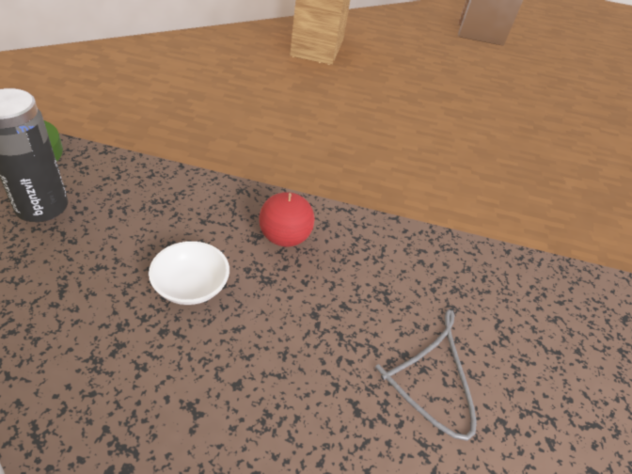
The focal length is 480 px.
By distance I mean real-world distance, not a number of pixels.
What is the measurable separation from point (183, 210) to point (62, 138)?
24.1cm

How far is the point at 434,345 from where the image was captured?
53.2 cm

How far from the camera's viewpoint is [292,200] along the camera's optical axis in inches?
22.70

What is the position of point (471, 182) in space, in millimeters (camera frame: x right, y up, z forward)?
(683, 238, 2182)

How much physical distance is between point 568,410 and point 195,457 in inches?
14.63

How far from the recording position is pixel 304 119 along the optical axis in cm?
236.3

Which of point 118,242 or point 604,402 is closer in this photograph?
point 604,402

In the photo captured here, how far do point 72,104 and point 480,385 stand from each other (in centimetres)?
226.9

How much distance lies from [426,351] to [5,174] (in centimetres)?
50.2

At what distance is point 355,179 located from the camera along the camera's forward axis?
209.2 centimetres

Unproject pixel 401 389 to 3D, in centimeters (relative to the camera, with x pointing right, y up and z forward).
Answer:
(8.4, -15.2, 48.9)

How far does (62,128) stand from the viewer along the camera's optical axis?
6.789 ft

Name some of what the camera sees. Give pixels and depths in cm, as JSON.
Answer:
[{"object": "bowl", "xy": [189, 273], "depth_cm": 55.4}, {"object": "jar", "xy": [22, 153], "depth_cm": 50.5}]

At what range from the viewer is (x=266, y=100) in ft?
8.025

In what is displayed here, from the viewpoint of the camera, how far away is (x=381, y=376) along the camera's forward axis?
1.643ft

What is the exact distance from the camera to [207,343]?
49.9 centimetres
